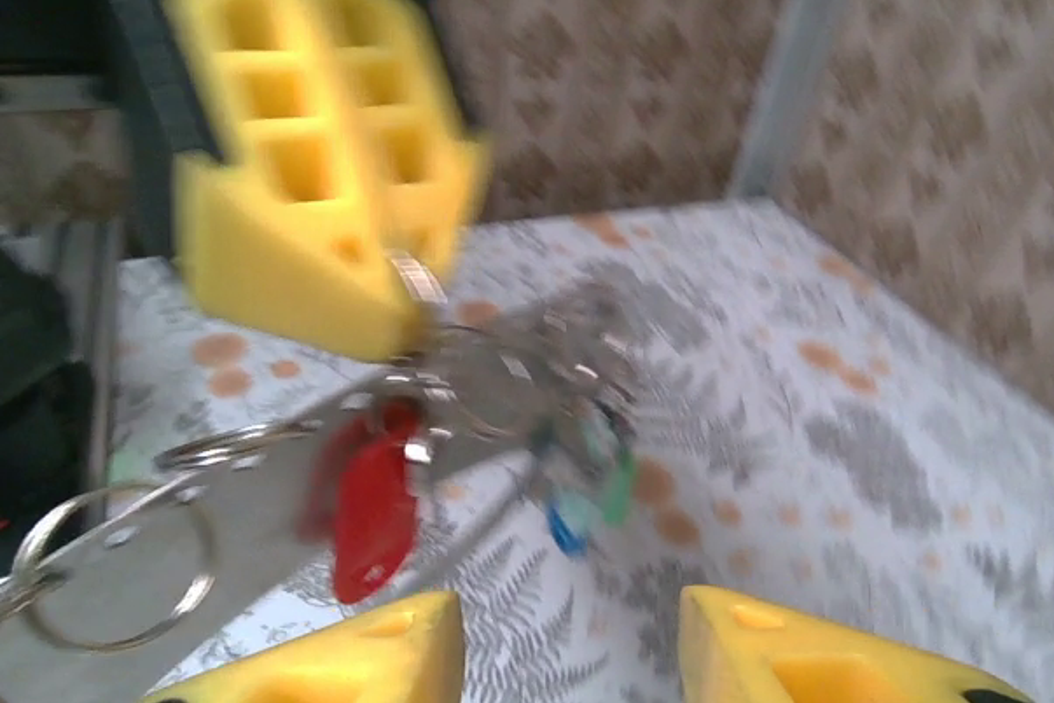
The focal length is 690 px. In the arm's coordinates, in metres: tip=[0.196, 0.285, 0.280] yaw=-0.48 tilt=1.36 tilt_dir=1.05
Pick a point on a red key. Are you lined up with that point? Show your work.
Red key: pixel (369, 501)
Where the gripper would land if lowered vertically: below the picture
Error right in the picture: about -0.034 m
Error up in the picture: about 0.030 m
Picture right, in the arm's axes = (cos(yaw), sin(yaw)) = (cos(-0.48), sin(-0.48)) = (0.887, -0.462)
Picture up, in the arm's axes = (-sin(yaw), cos(yaw)) = (0.462, 0.887)
Move = error right * picture right + error up * picture up = -0.034 * (0.887, -0.462) + 0.030 * (0.462, 0.887) = (-0.016, 0.042) m
New position = tip + move = (0.196, 0.285) + (-0.016, 0.042) = (0.180, 0.327) m
Distance to move = sqrt((-0.016)^2 + 0.042^2) = 0.045 m
Lined up (within 0.02 m)? 0.045 >= 0.02, so no
